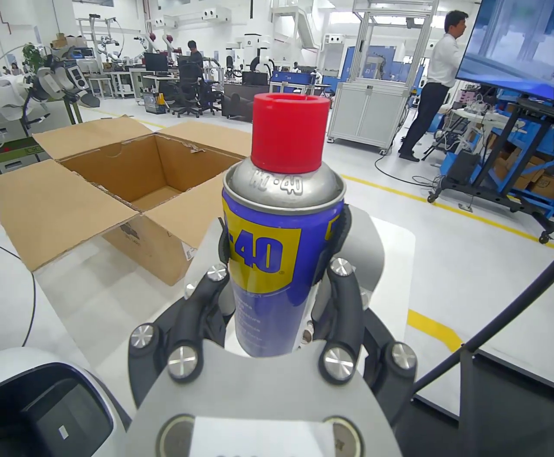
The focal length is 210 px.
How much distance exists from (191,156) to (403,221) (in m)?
1.786

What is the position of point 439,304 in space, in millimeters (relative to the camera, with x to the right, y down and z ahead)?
(944, 460, 1084)

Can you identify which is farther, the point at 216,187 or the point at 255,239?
the point at 216,187

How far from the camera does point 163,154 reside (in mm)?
552

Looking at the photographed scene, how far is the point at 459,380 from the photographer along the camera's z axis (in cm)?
82.3

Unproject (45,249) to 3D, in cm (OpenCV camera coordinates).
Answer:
(-23.4, 3.0, 20.1)

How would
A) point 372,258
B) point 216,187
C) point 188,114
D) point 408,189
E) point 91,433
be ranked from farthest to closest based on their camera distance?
point 188,114, point 408,189, point 91,433, point 216,187, point 372,258

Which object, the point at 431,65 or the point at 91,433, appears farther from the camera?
the point at 431,65

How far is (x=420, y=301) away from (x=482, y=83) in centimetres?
191.0

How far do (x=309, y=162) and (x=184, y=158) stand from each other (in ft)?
1.673

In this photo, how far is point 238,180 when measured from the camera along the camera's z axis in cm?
9.6

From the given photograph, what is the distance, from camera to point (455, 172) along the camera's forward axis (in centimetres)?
194.1

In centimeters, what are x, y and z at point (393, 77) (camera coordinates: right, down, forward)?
(189.1, -219.6, 296.9)

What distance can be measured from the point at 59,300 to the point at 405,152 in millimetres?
3693

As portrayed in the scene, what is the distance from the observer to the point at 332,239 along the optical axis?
103 mm

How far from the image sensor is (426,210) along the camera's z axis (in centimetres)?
186.1

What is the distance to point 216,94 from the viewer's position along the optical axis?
4363 millimetres

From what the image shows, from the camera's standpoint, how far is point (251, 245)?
9.9 centimetres

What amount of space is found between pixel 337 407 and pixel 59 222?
333 mm

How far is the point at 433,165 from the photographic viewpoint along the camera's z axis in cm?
284.7

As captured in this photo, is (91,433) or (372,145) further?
(372,145)

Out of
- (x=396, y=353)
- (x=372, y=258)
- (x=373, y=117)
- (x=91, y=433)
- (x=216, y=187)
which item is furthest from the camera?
(x=373, y=117)

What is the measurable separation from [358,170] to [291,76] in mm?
1753
